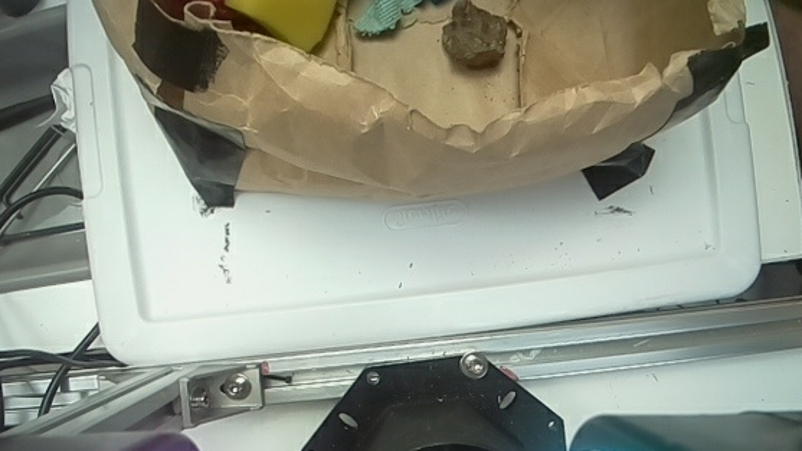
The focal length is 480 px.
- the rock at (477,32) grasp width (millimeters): 36
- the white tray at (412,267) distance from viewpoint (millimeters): 289
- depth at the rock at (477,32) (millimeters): 261
